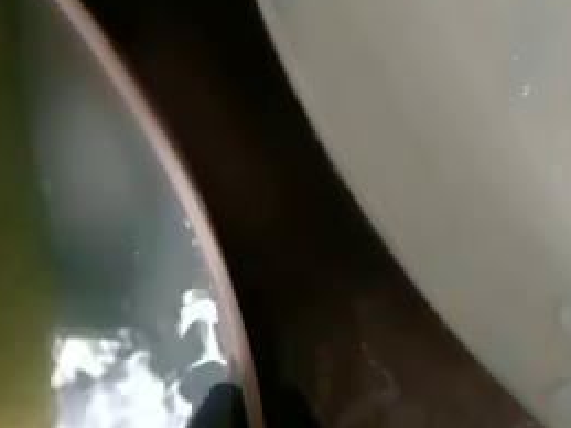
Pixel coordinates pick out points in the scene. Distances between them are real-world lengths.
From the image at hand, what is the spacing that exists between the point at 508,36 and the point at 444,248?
0.027 metres

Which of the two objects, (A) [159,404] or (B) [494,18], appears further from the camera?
(A) [159,404]

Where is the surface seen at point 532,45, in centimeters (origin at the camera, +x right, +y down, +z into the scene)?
(2.9, -2.0, 8.3)

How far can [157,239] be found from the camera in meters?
0.097

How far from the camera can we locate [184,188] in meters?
0.094

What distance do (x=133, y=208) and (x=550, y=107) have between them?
0.178 ft

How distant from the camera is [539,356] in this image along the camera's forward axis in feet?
0.309

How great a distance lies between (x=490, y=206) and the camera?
0.294 feet

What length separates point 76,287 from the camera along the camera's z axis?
3.97 inches

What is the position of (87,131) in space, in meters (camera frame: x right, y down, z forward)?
(-0.026, -0.011, 0.093)

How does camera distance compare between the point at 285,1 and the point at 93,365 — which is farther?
the point at 93,365

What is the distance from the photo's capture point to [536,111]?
3.37 inches

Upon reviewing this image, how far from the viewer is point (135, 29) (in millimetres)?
89

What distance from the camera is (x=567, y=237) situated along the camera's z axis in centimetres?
8.9

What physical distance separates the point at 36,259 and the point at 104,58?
0.092 ft

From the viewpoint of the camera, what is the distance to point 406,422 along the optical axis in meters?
0.101

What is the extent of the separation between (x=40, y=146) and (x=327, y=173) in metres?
0.038

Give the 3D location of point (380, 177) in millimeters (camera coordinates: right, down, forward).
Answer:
(12, -5, 90)

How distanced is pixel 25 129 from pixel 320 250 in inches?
1.64
